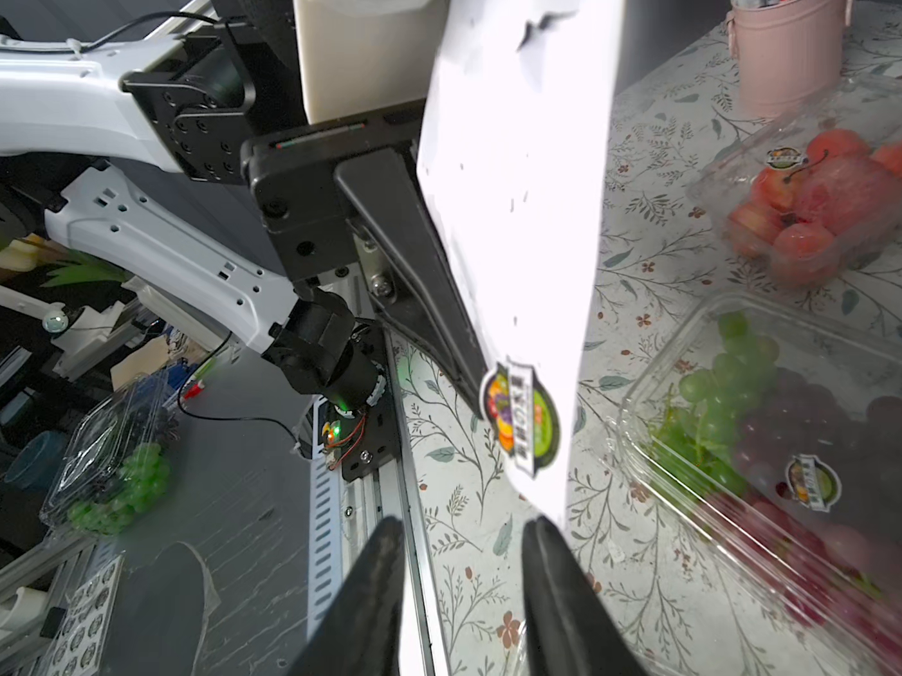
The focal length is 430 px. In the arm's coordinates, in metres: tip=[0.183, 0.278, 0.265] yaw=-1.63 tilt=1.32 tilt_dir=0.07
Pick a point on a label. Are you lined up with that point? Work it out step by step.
Label: pixel (812, 476)
Spot straight below the gripper: below the picture
Error right in the picture ≈ 0.101 m
Error up in the picture ≈ 0.061 m
Picture right, in the arm's axes = (cos(yaw), sin(yaw)) = (cos(-1.63), sin(-1.63)) = (-0.059, -0.998)
Picture up, in the arm's axes = (-sin(yaw), cos(yaw)) = (0.998, -0.059)
Move = error right * picture right + error up * picture up = 0.101 * (-0.059, -0.998) + 0.061 * (0.998, -0.059) = (0.055, -0.104) m
Goal = tip + move = (0.183, 0.278) + (0.055, -0.104) = (0.238, 0.174) m
Length of the move = sqrt(0.055^2 + (-0.104)^2) = 0.118 m
Lined up (within 0.02 m)? 0.118 >= 0.02, so no
